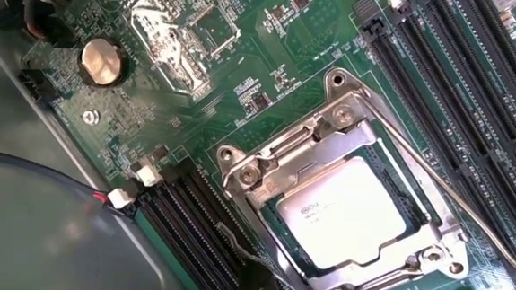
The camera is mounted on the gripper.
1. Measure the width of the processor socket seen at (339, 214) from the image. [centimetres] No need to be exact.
Approximately 4 cm
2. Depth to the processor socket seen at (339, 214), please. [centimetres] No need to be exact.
Approximately 15 cm
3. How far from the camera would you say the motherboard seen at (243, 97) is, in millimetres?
Approximately 151 mm
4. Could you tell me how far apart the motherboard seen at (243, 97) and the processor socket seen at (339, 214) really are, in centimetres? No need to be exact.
Approximately 6 cm
